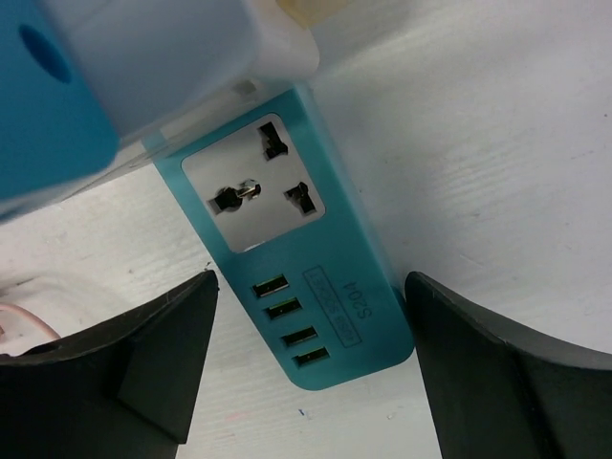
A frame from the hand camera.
> From the camera's point of view, which is nearer: point 100,338 or point 185,389?
point 100,338
> I'd like the distance from the camera to point 464,414. Use mm. Roughly is fine. Write numbers in words.
ninety-one millimetres
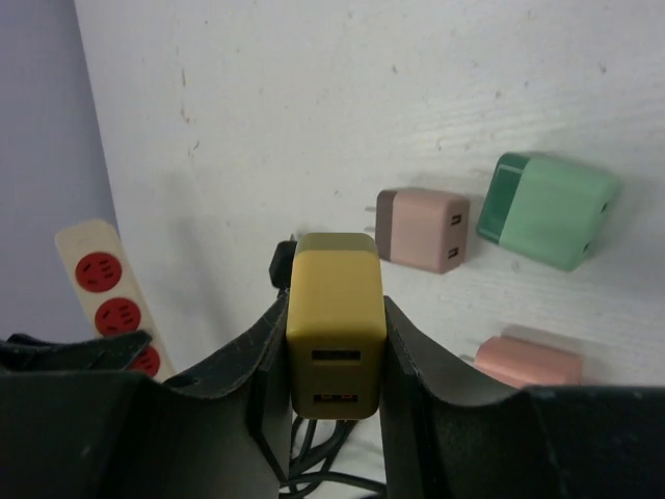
> From the camera's point of view, which is nearer: point 16,179 or point 407,143?
point 407,143
> I'd like the distance from the camera to point 430,214. Use mm. Roughly is fine. Write numbers in words.
two hundred seven millimetres
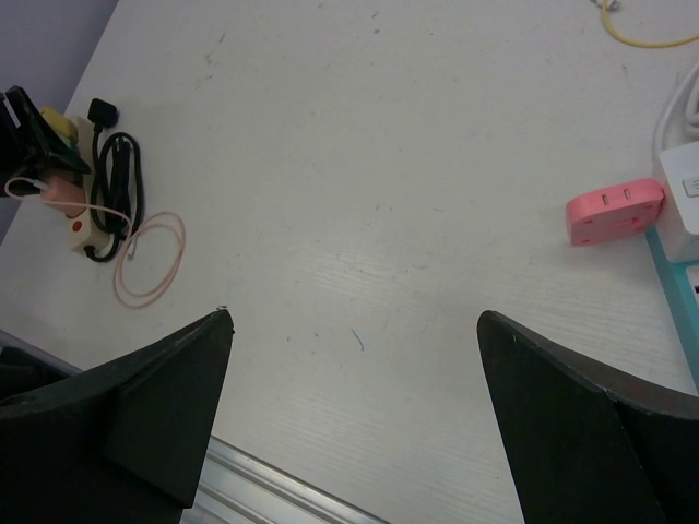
> From the camera's point of view, which is nearer: point 318,324 or point 212,338?
point 212,338
> I'd like the distance from the camera to point 493,30. Use mm. Roughly is fine. Write numbers in words.
four hundred forty-three millimetres
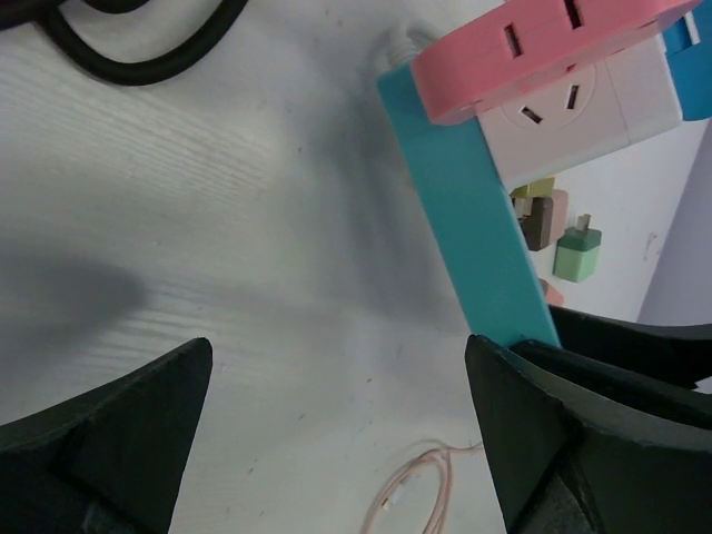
> From the camera's point of view, which is nearer: point 484,229 or point 481,494?
point 484,229
> I'd like the distance from the camera to point 371,36. Use mm. Roughly is fine. Write numbers in words.
two hundred three millimetres
